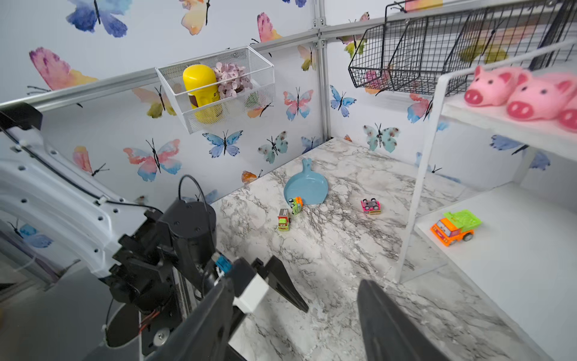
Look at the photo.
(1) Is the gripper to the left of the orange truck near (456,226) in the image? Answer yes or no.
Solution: yes
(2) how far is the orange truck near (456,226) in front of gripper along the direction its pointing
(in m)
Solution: About 0.150 m, forward only.
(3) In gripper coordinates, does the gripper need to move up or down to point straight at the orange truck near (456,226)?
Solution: Move down.
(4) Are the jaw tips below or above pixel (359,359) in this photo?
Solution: The jaw tips appear above pixel (359,359) in the photo.
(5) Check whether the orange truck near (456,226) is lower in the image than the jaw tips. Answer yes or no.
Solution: No.
